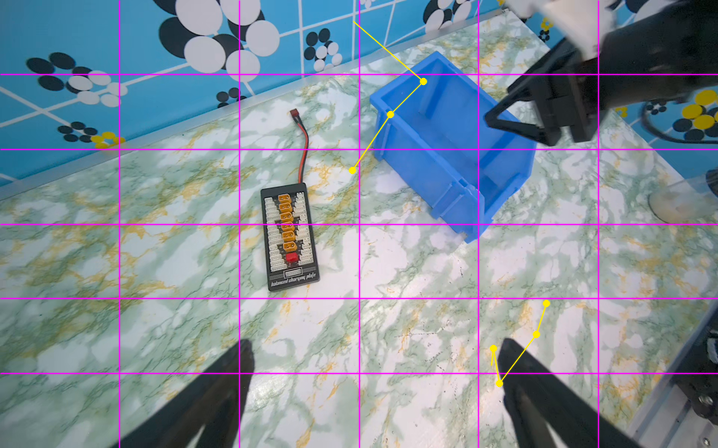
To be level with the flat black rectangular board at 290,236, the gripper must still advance 243 mm.
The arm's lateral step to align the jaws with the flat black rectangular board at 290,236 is 112 mm to the left.
